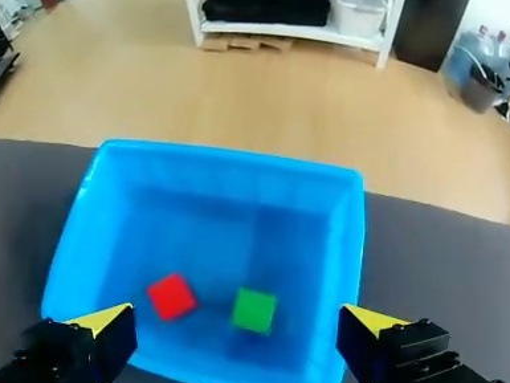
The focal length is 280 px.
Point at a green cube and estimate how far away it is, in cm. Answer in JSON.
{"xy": [253, 306], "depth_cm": 20.5}
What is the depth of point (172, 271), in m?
0.250
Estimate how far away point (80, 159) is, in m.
0.320
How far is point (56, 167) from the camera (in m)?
0.321
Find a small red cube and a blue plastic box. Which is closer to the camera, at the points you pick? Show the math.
Small red cube: pixel (171, 294), depth ≈ 21.1 cm
Blue plastic box: pixel (229, 220), depth ≈ 26.4 cm
Depths: 21.1 < 26.4
Closer to the camera: small red cube
